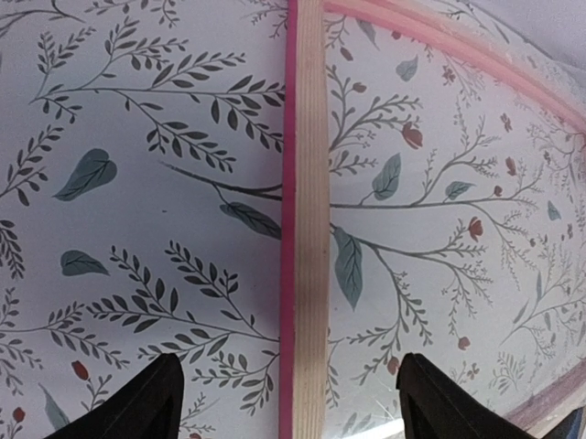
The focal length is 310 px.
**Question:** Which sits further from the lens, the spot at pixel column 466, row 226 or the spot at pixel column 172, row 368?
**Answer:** the spot at pixel column 466, row 226

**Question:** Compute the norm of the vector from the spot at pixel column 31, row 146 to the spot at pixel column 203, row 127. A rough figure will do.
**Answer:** approx. 0.09 m

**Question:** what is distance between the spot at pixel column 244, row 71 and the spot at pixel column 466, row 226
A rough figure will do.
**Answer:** approx. 0.16 m

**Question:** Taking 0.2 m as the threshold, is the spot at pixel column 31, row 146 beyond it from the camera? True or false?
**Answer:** false

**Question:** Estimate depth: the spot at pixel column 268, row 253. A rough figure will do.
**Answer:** approx. 0.14 m

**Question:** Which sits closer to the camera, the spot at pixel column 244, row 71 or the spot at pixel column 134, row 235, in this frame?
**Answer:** the spot at pixel column 134, row 235

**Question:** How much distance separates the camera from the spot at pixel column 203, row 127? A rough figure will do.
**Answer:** approx. 0.14 m

